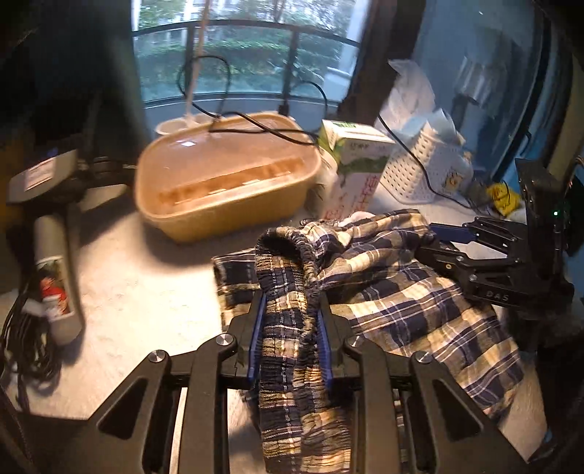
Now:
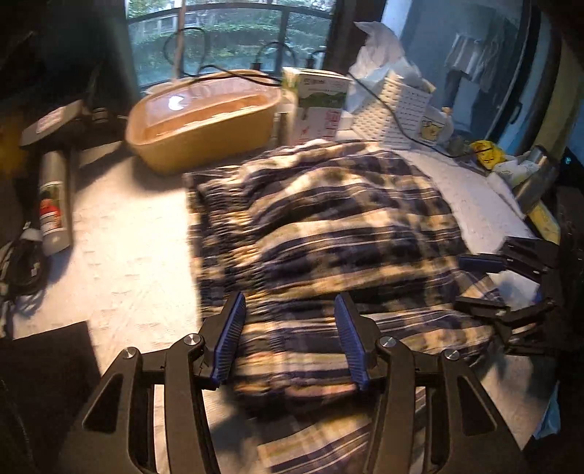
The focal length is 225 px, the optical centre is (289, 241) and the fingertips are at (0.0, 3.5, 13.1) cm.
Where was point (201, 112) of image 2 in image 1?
[228, 178]
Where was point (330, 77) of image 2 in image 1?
[375, 140]
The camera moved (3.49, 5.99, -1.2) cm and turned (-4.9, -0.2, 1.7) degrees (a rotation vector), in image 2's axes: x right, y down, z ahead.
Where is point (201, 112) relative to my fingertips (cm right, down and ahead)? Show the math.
In image 1: (228, 178)
Lens distortion: too large to triangulate
Depth ≈ 17.8 cm
Right of the camera ≈ -8.5 cm
Down from the camera ≈ -12.4 cm
Offset = (right, down, depth) − fingertips = (-8.5, -12.4, 17.8) − (0.0, 3.5, 13.1) = (-8.5, -15.9, 4.7) cm
Between the fingers? no
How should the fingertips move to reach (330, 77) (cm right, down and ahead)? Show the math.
In image 1: (375, 140)
Lens distortion: large, but it has little effect on this depth
Corrected for the turn = (375, 140) rotated by (4.9, 0.2, -1.7) degrees = (376, 113)
Shift in x = 376 − 330 = 46 px
Pixels from centre = 376 − 289 = 87 px
Depth = (focal length × move right − pixels from centre × move ahead) ÷ shift = (225 × 3.49 − 87 × (-1.2)) ÷ 46 = (785.25 − (-104.4)) ÷ 46 = 889.65 ÷ 46 = 19.3 cm
Right of the camera ≈ 4.4 cm
Down from the camera ≈ -17.9 cm
Offset = (right, down, depth) − fingertips = (4.4, -17.9, 19.3) − (0.0, 3.5, 13.1) = (4.4, -21.4, 6.2) cm
Between the fingers? no
